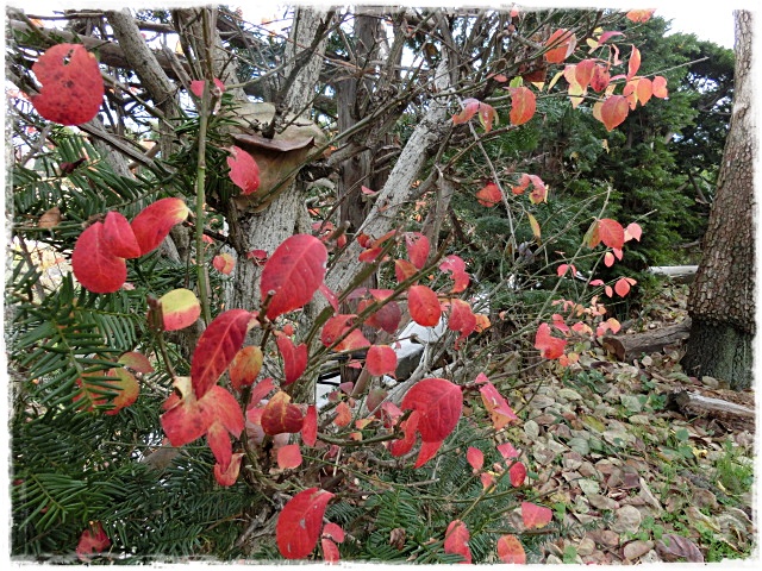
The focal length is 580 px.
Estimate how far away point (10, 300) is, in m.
0.560
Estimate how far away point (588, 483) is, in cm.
150.8
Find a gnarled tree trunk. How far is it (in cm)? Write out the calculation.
Pixel: (729, 243)
Endpoints: (718, 375), (747, 11)
Apparent size = √((747 − 718)² + (375 − 11)²) = 365 px
Physical size ≈ 132.0 cm
Depth = focal length × physical size ÷ apparent size = 580 × 132.0 ÷ 365 = 209.8 cm
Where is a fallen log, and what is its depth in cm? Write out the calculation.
Pixel: (647, 340)
Endpoints: (606, 350), (689, 330)
Apparent size = √((689 − 606)² + (350 − 330)²) = 85 px
Physical size ≈ 33.9 cm
Depth = focal length × physical size ÷ apparent size = 580 × 33.9 ÷ 85 = 231.3 cm
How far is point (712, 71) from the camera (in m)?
3.267
